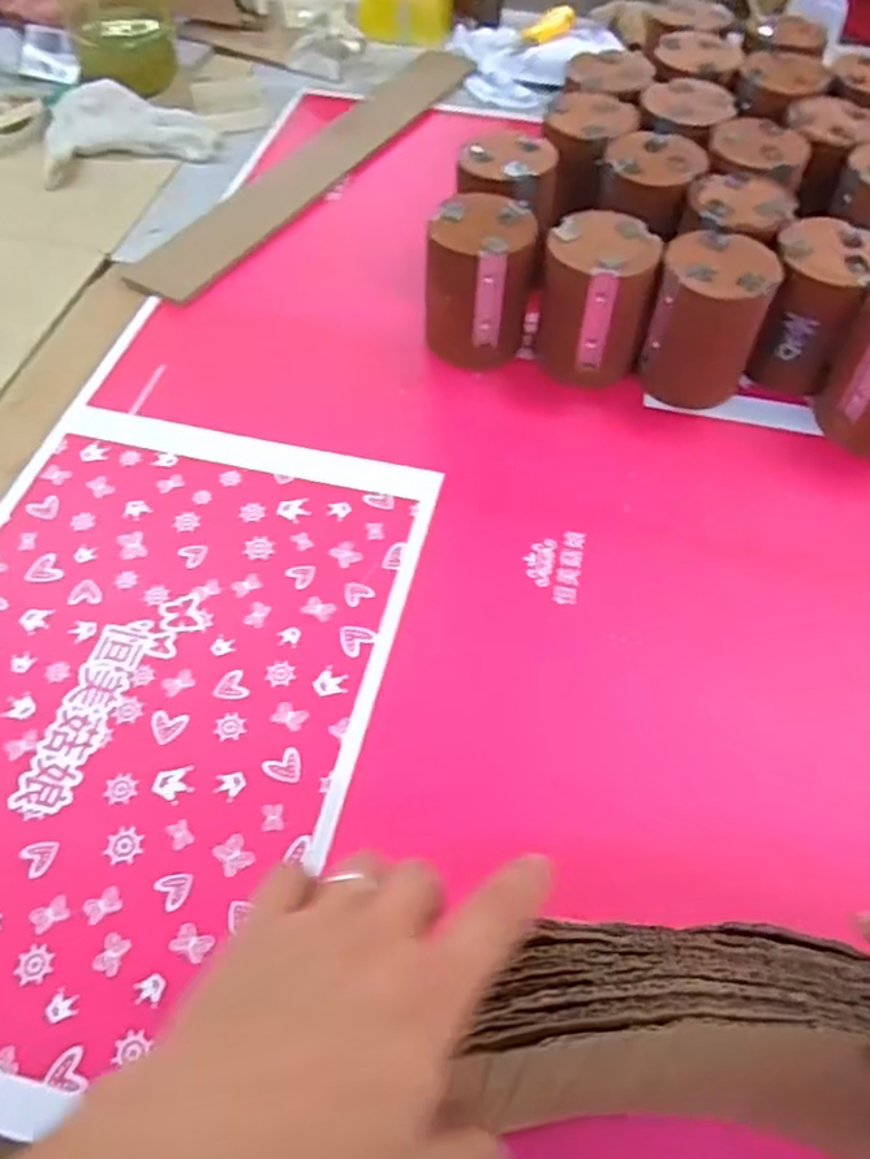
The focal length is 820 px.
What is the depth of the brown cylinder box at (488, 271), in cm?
61.8
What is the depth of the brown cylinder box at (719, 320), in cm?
59.2
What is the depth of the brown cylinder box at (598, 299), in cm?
61.1
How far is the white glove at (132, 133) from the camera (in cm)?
81.0
